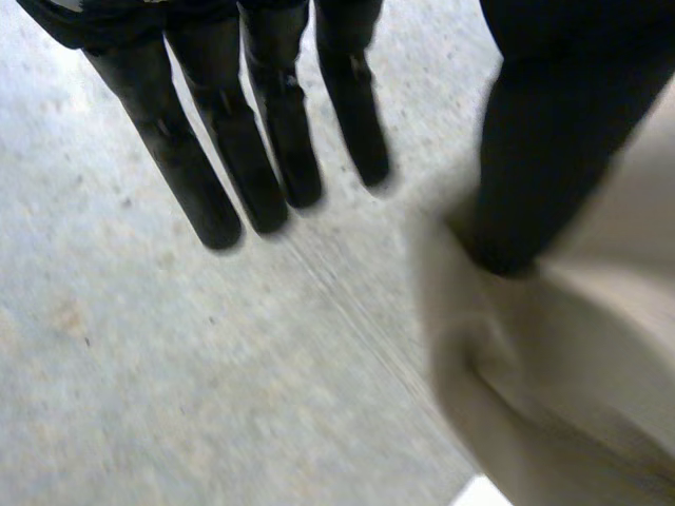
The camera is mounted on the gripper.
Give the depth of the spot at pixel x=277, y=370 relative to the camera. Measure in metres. approximately 0.451 metres
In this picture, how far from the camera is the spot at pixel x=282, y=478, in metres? approximately 0.417 metres
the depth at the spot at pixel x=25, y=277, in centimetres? approximately 42.7 centimetres
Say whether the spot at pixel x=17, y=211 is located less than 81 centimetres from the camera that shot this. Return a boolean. true
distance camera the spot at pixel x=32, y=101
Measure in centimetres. approximately 49.2 centimetres
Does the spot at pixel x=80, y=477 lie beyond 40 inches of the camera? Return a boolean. false
